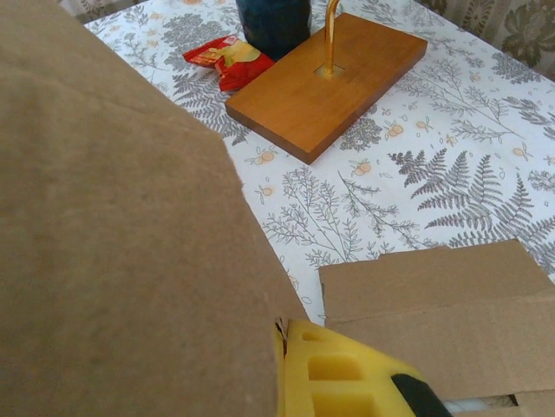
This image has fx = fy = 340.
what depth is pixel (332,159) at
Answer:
32.9 cm
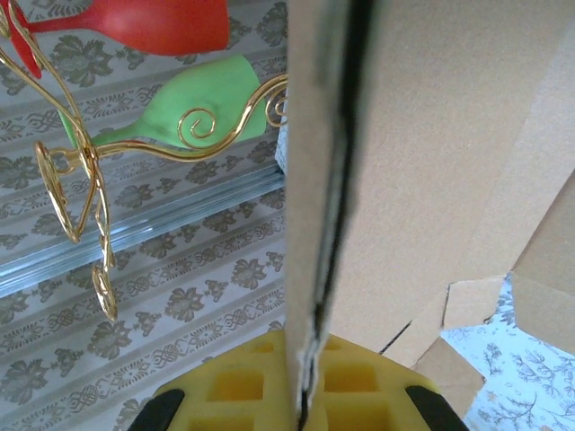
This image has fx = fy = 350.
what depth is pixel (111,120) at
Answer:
49.7 cm
